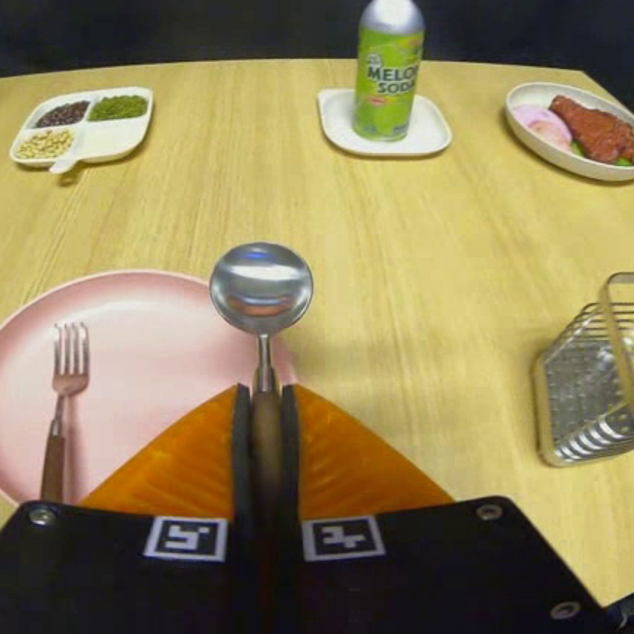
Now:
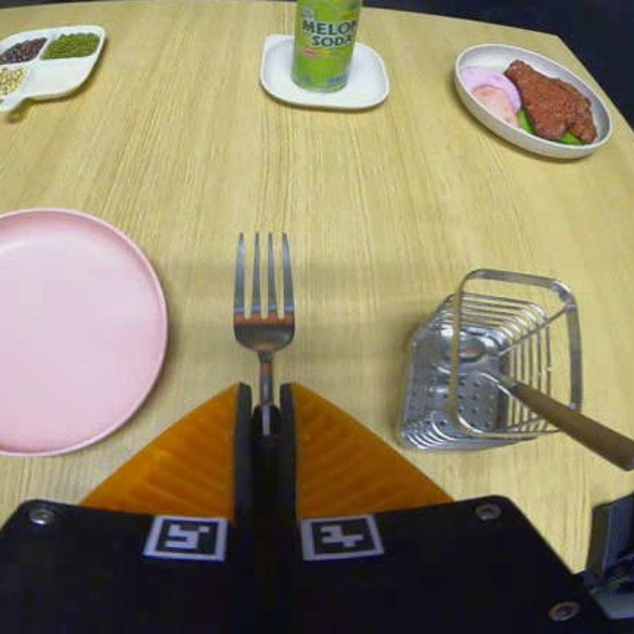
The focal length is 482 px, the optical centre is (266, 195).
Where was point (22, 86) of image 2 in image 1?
[72, 148]
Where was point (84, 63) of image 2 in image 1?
[136, 125]
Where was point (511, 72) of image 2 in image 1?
[555, 107]
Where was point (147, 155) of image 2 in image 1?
[224, 211]
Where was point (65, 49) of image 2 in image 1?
[112, 111]
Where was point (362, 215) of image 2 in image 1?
[458, 254]
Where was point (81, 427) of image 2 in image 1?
hidden
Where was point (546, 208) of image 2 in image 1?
[619, 229]
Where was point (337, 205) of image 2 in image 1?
[431, 247]
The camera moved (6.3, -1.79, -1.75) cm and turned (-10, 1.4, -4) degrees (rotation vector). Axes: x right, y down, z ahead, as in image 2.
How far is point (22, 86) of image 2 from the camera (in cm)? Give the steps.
Same point in image 1: (72, 148)
Lens distortion: too large to triangulate
Estimated depth ≈ 47.9 cm
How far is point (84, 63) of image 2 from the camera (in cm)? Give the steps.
Same point in image 1: (136, 125)
Lens distortion: too large to triangulate
Estimated depth ≈ 51.0 cm
